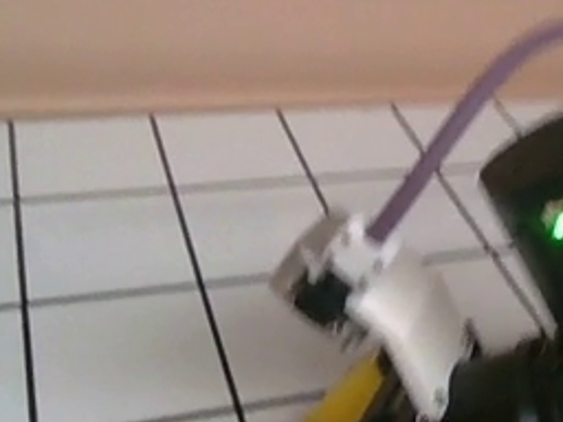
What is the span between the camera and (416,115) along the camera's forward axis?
28.76 inches

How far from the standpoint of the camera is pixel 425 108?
0.745m

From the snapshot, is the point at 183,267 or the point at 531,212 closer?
the point at 531,212

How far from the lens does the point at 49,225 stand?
57.2 cm

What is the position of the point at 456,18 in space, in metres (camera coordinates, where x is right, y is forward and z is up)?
(0.152, 0.745, 0.166)

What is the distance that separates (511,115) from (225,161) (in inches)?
10.46

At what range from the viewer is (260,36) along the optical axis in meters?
0.714

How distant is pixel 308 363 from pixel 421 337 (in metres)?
0.194

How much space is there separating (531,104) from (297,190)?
27.2 cm

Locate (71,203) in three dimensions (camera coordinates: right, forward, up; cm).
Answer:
(-13.4, 59.3, 0.5)

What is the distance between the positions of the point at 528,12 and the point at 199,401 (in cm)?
48.1

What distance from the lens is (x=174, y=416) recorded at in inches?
17.89

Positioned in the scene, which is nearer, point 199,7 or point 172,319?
point 172,319

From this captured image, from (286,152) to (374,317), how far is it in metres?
0.380

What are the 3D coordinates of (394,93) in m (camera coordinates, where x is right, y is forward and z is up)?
(0.101, 0.765, 0.104)

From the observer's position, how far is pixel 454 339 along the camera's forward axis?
320 millimetres

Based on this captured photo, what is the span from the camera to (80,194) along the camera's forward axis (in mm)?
601

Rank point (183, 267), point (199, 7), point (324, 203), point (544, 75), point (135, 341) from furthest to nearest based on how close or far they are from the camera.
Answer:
point (544, 75) > point (199, 7) > point (324, 203) > point (183, 267) > point (135, 341)

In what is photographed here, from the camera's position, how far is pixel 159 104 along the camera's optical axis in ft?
2.325

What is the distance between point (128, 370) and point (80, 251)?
10.5 cm

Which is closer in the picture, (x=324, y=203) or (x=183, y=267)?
(x=183, y=267)

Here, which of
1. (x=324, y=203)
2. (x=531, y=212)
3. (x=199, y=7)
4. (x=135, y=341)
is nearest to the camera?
(x=531, y=212)

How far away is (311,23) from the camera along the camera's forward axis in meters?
0.716
